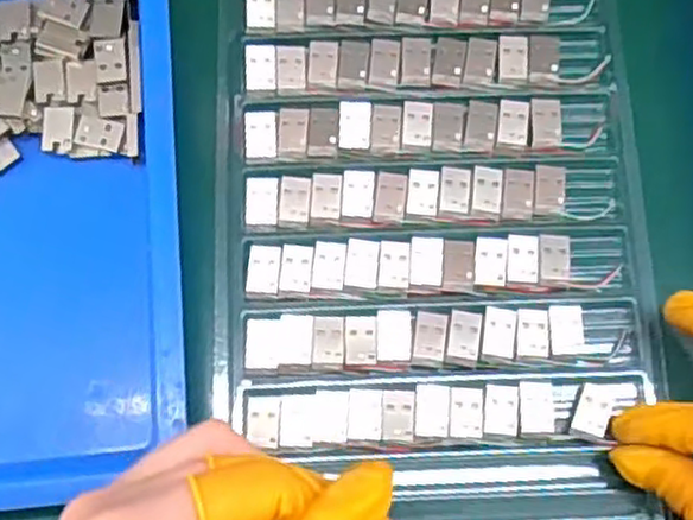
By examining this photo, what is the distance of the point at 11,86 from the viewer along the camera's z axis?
0.339 metres

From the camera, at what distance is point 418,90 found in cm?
34.5

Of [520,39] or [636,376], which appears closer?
[636,376]

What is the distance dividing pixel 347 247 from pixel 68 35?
13.9 centimetres

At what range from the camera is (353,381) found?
0.317 metres

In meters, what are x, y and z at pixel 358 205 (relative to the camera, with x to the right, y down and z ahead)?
(0.005, -0.021, 0.333)

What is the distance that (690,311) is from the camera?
11.61 inches

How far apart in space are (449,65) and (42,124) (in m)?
0.162

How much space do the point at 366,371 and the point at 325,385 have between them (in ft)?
0.052

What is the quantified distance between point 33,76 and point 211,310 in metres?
0.116

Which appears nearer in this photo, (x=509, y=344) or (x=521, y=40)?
(x=509, y=344)

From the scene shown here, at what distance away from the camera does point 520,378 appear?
12.41 inches

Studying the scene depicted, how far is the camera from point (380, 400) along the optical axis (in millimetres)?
312

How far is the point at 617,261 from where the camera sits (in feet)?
1.076

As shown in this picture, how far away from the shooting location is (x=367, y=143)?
340 millimetres

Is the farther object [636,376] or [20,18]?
[20,18]

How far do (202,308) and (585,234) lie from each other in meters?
0.150

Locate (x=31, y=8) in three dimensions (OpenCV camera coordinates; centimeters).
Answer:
(-12.5, -10.0, 34.6)

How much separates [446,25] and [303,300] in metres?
0.129

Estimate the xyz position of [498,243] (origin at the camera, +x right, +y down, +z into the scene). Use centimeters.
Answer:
(5.8, -0.6, 32.7)

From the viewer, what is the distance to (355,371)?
1.044 ft
